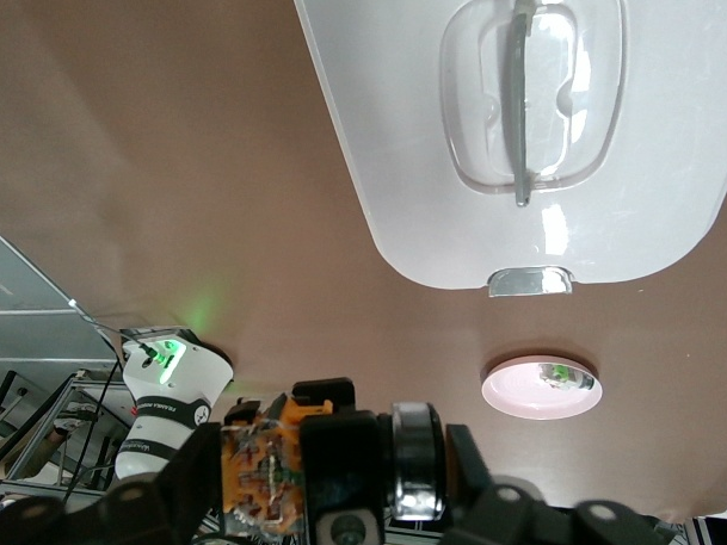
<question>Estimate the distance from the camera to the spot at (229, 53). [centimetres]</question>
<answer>About 43.3 cm</answer>
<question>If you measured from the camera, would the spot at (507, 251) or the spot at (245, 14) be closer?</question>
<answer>The spot at (507, 251)</answer>
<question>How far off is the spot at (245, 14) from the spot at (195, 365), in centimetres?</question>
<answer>About 60.9 cm</answer>
